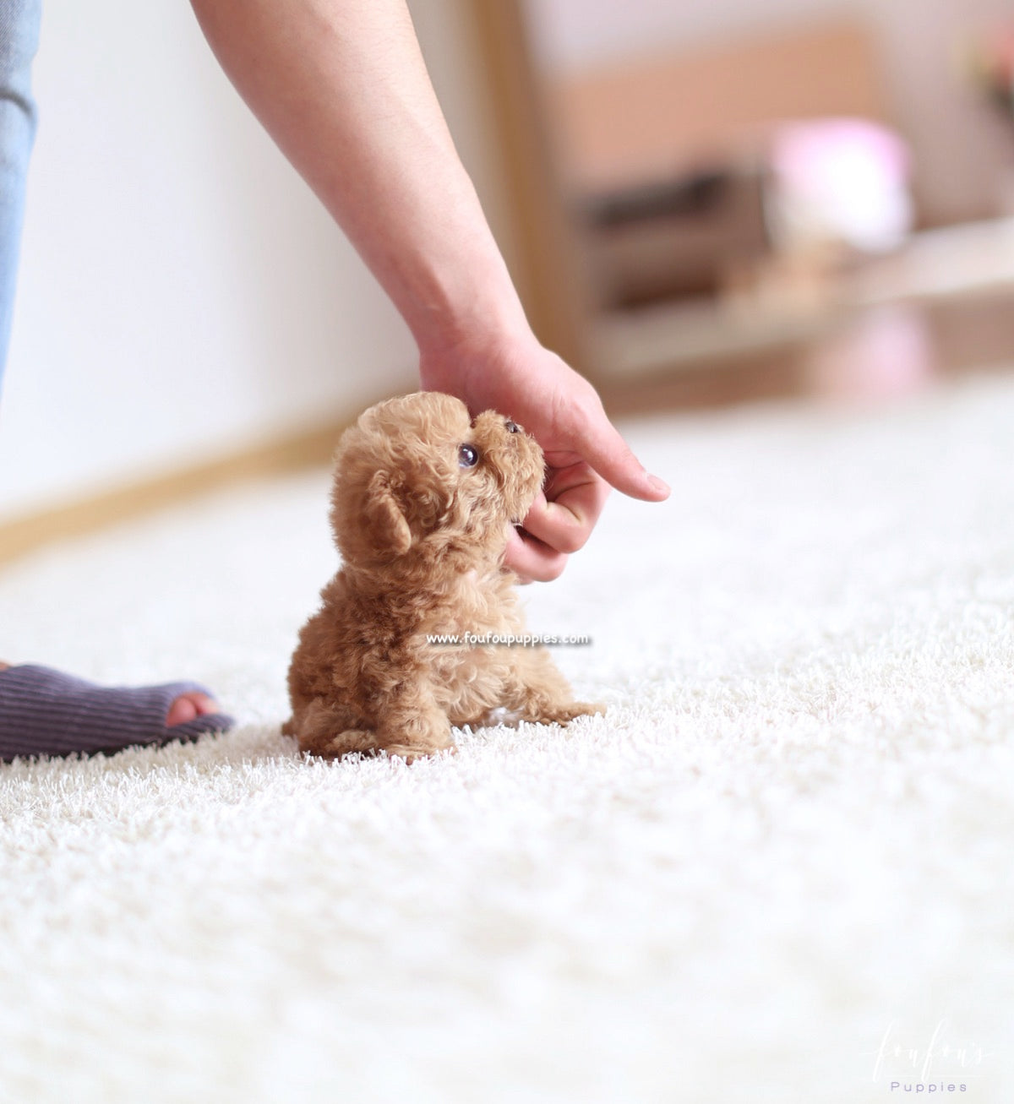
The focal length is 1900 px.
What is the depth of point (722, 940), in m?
0.675
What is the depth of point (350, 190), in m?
0.962
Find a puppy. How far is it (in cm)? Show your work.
Location: (422, 587)
Endpoints: (399, 753), (449, 395)
Size in the image = sqrt((449 - 399)**2 + (753 - 395)**2) = 361 px
Physical size ~ 17.0 cm
Depth = focal length * physical size / size in the image = 1900 * 17.0 / 361 = 89.5 cm
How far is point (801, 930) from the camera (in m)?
0.675
